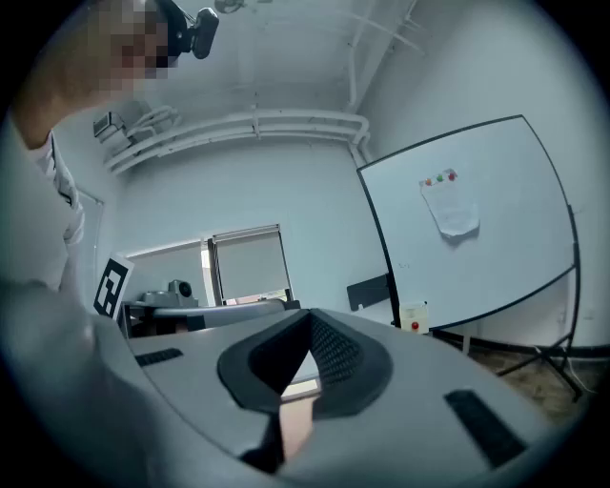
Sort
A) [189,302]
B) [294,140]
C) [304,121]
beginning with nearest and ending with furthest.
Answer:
[189,302], [304,121], [294,140]

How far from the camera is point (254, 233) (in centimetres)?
150.0

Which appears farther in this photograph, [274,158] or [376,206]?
[274,158]

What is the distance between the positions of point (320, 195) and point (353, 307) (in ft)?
3.934

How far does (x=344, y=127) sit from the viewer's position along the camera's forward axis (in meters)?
1.568

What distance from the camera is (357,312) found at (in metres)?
1.192

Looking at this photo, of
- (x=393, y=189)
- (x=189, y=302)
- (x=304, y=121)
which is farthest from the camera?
(x=304, y=121)

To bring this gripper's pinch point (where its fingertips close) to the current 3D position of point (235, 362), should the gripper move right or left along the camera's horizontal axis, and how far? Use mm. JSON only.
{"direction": "left", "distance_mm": 19}

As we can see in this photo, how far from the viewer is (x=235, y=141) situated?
61.79 inches

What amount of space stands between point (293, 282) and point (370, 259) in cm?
84.9

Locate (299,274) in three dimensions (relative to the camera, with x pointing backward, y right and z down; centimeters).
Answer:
(-130.8, -6.9, 31.1)

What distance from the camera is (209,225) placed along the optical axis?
52.06 inches

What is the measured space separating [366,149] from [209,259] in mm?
2488

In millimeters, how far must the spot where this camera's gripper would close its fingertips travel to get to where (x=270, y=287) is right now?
1408

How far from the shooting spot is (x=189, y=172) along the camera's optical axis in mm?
1412

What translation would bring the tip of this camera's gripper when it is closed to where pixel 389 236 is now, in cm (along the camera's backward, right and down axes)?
(-52.9, 40.0, -7.0)

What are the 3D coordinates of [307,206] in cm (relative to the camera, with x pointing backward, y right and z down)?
(-151.3, 0.1, -36.5)

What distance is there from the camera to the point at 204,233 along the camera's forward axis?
51.06 inches

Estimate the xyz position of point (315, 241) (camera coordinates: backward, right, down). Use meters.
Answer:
(-1.419, 0.077, 0.011)

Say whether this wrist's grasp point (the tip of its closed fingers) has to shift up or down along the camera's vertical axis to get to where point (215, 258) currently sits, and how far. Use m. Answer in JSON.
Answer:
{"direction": "down", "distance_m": 0.142}

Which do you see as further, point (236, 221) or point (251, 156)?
point (251, 156)

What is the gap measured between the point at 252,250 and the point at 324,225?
805mm

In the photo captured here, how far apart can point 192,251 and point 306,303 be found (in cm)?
131.7

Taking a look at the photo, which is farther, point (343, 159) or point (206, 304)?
point (343, 159)

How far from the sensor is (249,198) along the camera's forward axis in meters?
1.447

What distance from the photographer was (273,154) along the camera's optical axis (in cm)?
163.5

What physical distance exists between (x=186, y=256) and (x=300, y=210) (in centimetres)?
134.7
